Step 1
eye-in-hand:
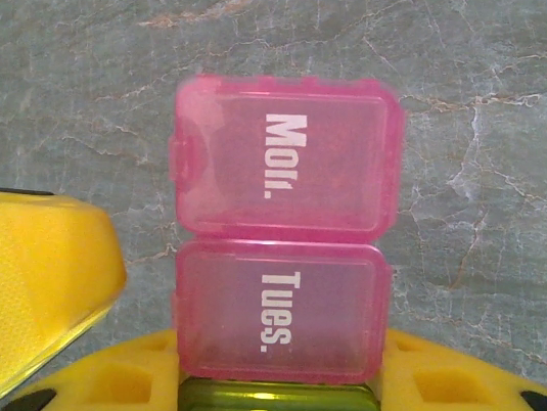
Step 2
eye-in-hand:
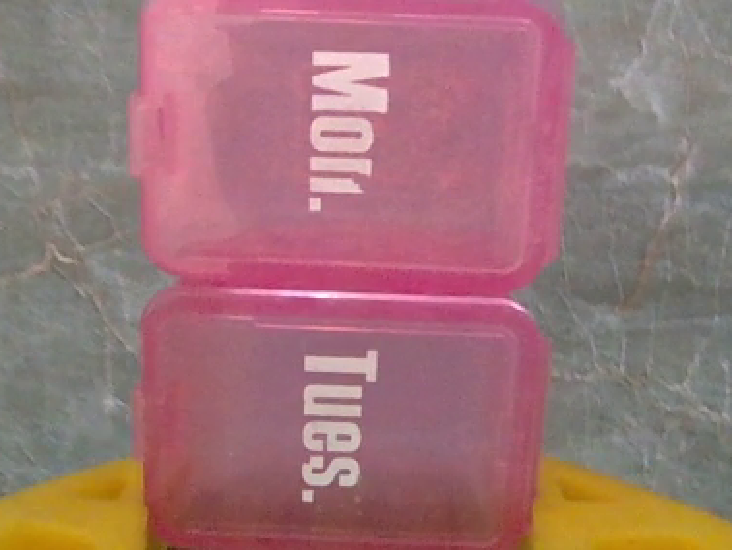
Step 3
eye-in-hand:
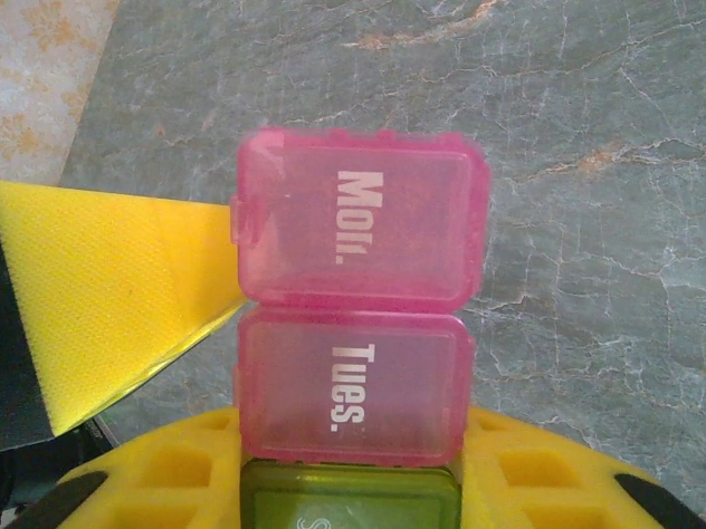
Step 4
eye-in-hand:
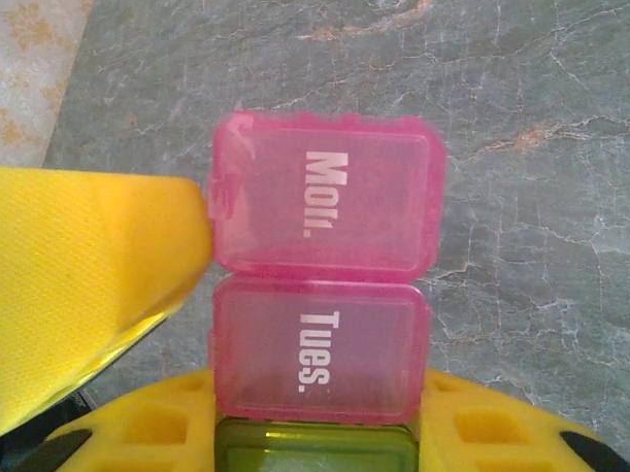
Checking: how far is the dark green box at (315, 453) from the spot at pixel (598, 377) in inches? 6.6 inches
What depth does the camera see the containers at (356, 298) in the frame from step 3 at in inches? 2.8 inches
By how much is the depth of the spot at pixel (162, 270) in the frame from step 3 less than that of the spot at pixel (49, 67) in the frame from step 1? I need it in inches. 10.1 inches
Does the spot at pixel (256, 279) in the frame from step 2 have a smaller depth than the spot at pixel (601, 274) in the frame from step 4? yes
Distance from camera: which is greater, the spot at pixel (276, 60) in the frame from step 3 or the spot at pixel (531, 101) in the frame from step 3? the spot at pixel (276, 60) in the frame from step 3
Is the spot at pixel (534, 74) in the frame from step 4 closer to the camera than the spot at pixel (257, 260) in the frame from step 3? no
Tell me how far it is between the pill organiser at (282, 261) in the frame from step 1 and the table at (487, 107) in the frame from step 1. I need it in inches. 6.5 inches
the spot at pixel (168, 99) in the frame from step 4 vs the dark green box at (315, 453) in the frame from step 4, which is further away the spot at pixel (168, 99) in the frame from step 4
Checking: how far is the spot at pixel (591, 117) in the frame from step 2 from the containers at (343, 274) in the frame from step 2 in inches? 4.9 inches
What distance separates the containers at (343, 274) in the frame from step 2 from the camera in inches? 2.8 inches
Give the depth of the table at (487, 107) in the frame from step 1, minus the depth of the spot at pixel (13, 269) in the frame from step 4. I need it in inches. 4.6 inches
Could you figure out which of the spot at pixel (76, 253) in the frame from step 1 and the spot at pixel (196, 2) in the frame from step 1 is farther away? the spot at pixel (196, 2) in the frame from step 1
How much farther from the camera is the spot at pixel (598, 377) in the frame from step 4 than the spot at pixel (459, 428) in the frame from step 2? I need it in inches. 4.1 inches
